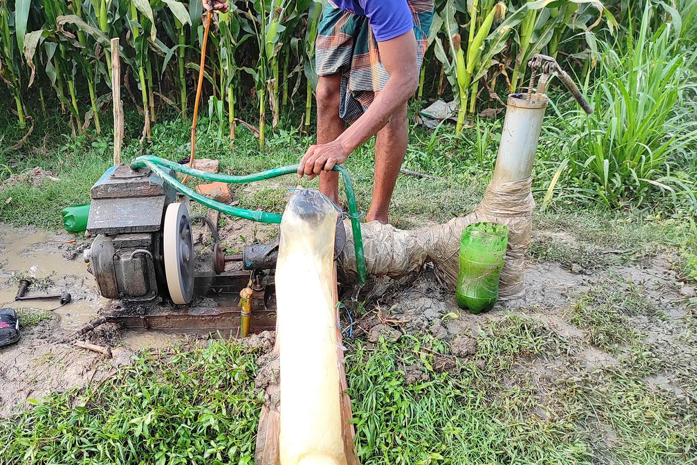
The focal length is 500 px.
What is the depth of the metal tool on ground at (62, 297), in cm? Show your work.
Endpoints: (17, 290), (71, 295)
Physical size ≈ 30.6 cm
Apparent size = √((71 - 17)² + (295 - 290)²) = 54 px
Depth = focal length · physical size / apparent size = 500 · 30.6 / 54 = 283.3 cm
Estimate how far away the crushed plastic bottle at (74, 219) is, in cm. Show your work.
Endpoints: (75, 205), (75, 232)
Physical size ≈ 18.9 cm
Apparent size = 232 - 205 = 27 px
Depth = focal length · physical size / apparent size = 500 · 18.9 / 27 = 350.0 cm
